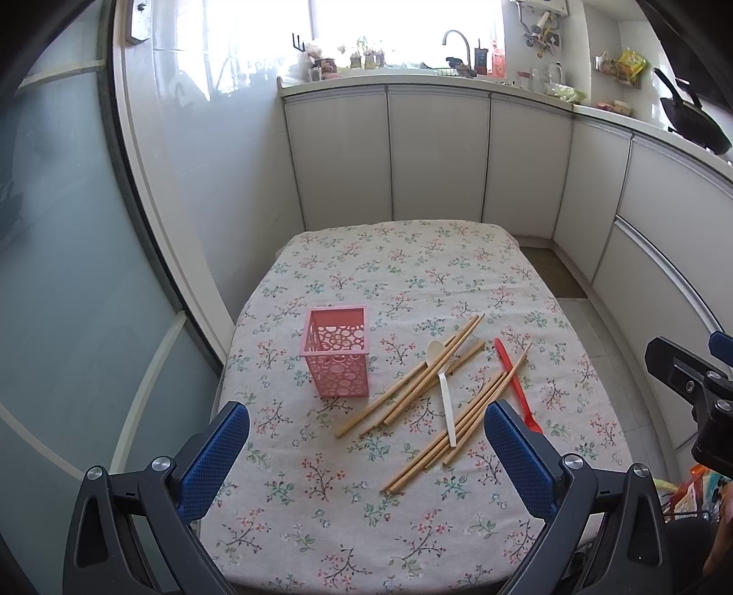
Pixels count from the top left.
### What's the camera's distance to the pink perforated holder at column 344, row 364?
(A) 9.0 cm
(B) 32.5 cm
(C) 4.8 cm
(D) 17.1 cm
(B) 32.5 cm

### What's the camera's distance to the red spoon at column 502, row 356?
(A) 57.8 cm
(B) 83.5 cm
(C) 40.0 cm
(C) 40.0 cm

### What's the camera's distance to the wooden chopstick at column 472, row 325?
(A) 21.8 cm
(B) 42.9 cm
(B) 42.9 cm

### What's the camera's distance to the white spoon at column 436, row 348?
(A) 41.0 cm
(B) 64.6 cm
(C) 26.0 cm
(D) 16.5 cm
(A) 41.0 cm

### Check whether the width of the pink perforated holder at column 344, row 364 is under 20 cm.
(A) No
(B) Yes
(B) Yes

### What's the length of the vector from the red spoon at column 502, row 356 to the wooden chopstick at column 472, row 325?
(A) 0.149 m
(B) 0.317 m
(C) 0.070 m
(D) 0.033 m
(C) 0.070 m

